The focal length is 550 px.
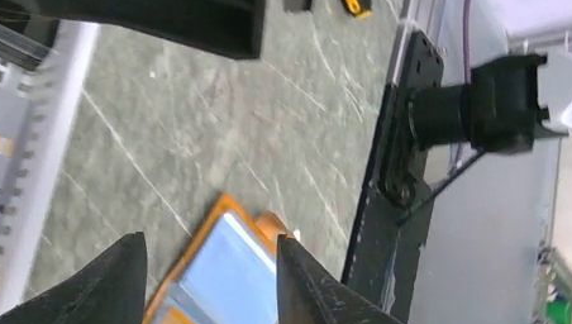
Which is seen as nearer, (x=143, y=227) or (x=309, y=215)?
(x=143, y=227)

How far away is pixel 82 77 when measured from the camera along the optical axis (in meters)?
0.267

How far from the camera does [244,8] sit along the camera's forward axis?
0.180 metres

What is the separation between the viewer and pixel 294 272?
0.367ft

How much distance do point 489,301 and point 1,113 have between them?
680 millimetres

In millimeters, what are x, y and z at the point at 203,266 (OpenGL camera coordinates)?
(-56, -70, -358)

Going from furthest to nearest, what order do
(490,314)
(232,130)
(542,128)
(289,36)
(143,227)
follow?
(490,314)
(542,128)
(289,36)
(232,130)
(143,227)

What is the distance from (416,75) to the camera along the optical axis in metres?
0.614

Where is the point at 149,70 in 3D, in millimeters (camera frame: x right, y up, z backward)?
(-89, 59, -351)

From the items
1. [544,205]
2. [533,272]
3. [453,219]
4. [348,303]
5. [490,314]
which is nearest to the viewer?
[348,303]

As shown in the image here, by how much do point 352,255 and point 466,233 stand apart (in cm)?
25.6

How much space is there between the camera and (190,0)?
0.183 metres

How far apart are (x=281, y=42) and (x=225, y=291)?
209mm

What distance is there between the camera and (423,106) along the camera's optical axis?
57.7cm

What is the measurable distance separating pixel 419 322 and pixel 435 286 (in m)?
0.056

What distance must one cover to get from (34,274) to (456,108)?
1.383 feet

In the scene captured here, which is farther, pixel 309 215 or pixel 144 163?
pixel 309 215

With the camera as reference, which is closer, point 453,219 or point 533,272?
point 453,219

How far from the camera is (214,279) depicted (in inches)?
14.35

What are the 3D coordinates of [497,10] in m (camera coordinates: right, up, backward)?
(0.307, 0.220, -0.837)

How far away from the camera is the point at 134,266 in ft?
0.387

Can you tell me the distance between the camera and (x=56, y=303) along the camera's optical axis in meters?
0.090

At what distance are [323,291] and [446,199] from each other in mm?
601
